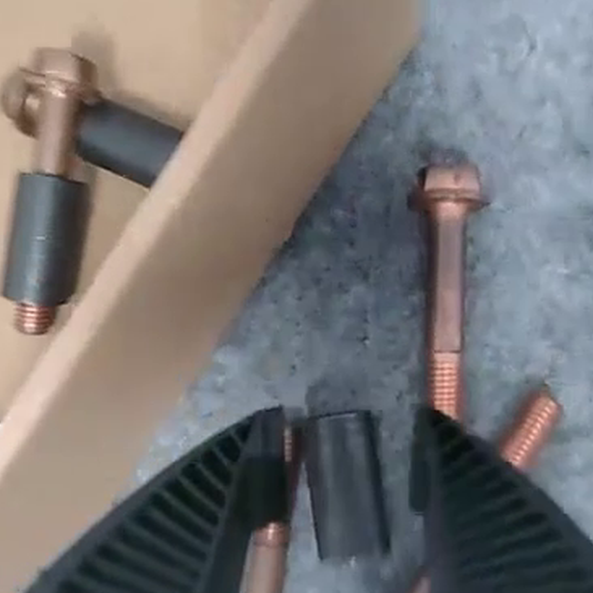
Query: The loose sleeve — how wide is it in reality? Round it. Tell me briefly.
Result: Probably around 2 centimeters.
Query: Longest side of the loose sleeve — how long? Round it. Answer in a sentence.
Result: I'd put the loose sleeve at 3 centimeters.
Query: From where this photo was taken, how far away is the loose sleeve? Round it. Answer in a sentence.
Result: Its depth is about 17 centimeters.
